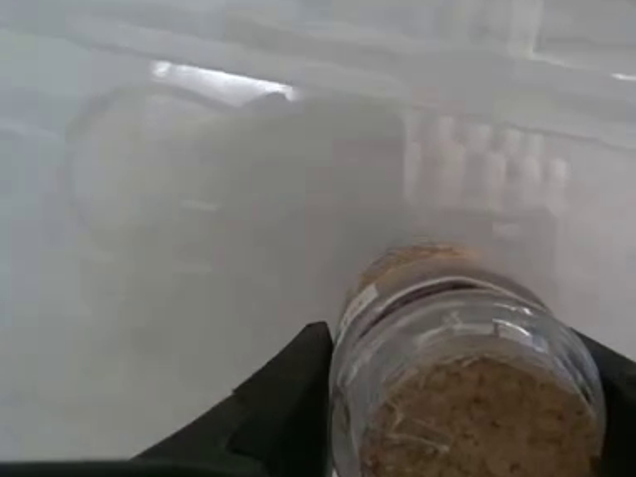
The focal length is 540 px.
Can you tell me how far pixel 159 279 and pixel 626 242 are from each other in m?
0.11

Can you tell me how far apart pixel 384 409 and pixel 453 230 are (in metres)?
0.07

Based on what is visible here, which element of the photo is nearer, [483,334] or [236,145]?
[483,334]

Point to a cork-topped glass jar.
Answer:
(461,421)

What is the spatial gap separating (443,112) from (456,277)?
47mm

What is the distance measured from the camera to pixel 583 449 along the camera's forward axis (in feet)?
0.22

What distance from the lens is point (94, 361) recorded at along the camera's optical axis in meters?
0.13

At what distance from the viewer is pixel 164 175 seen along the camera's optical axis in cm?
12.8

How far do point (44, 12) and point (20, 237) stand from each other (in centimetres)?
4.9

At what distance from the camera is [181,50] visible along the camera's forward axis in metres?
0.12

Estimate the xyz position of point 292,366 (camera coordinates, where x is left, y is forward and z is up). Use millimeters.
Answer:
(4, 86, -20)

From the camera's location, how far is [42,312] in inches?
5.24

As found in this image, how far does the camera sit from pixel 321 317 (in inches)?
5.16

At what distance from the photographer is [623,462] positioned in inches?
2.77

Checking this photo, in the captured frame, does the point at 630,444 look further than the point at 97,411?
No

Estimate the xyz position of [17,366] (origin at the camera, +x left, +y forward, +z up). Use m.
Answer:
(0.069, 0.135, -0.030)

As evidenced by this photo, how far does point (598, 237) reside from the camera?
12.6 centimetres
